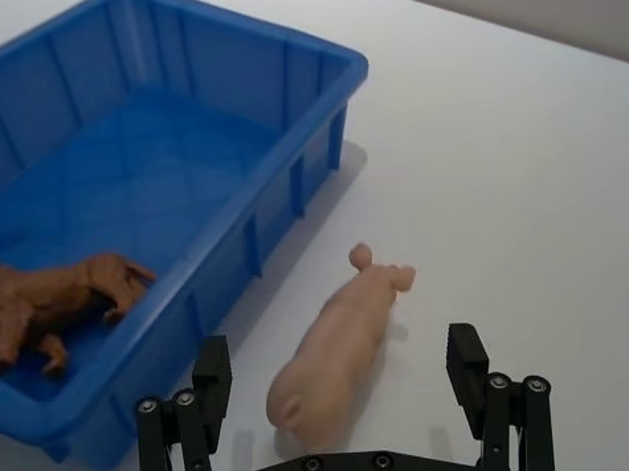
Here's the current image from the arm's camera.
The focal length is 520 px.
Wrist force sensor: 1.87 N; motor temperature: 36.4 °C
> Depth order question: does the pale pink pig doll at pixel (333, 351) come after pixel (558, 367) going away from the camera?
No
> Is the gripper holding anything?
No, the gripper is open and isn't holding anything.
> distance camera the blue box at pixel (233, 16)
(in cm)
30.9
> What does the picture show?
A robot gripper is open over a white surface with a pinkish toy animal on it, next to a blue plastic bin with a brown toy animal inside.
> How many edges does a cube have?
Twelve edges
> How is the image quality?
The image is a bit soft and grainy, but the main objects are easy to make out.
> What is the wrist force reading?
The wrist force sensor reads 1.87 N.
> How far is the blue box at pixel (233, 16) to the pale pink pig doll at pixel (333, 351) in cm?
21.7
